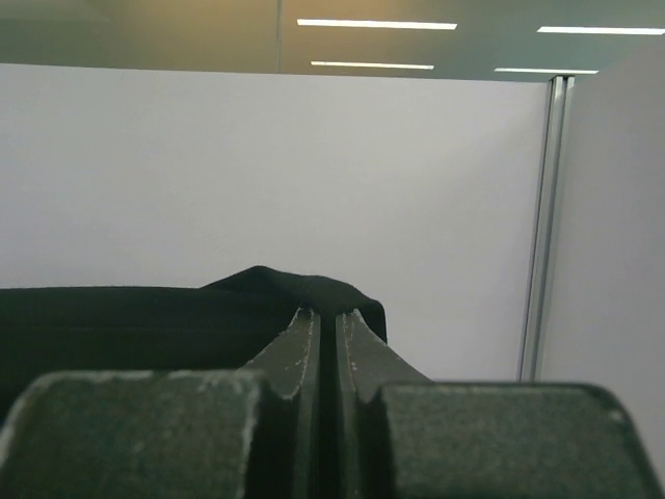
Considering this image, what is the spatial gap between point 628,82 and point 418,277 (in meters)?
0.414

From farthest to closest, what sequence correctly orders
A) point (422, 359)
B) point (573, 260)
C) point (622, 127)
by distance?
point (422, 359)
point (573, 260)
point (622, 127)

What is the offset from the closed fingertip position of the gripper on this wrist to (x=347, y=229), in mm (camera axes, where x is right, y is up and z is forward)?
(26, 63, 573)

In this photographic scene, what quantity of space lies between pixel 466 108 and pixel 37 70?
0.759 metres

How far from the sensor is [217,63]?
2.756 ft

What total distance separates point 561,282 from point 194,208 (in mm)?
649

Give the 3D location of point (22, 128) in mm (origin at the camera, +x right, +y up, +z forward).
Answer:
(-564, 229, 727)

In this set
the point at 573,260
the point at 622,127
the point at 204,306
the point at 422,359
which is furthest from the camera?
the point at 422,359

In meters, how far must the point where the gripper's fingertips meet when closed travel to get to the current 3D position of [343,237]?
0.577

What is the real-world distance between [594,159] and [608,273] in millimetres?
177

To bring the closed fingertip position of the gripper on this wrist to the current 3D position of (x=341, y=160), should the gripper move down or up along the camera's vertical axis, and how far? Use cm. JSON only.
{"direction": "up", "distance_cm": 18.3}

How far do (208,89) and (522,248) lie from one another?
62.1cm

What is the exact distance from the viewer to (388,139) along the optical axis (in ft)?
2.314

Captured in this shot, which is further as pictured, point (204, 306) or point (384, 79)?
point (384, 79)

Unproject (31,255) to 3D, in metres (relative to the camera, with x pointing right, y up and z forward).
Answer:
(-0.566, 0.000, 0.752)

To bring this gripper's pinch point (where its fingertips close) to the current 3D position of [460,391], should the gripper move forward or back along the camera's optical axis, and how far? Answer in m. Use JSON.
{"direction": "back", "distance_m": 0.116}

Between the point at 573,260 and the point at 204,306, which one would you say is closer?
the point at 204,306

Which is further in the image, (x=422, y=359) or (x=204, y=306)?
(x=422, y=359)

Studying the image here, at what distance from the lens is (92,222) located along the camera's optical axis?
0.739m

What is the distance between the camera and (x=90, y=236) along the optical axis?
0.742 metres

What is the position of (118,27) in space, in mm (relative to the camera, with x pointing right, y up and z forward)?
(-437, 463, 817)

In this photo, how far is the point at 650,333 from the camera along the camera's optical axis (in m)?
0.487

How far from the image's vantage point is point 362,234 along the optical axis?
0.723m

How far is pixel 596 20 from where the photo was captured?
0.815 m

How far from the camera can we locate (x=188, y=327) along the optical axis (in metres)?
0.147

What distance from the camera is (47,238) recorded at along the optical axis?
2.449 feet

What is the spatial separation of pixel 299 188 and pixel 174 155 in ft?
0.765
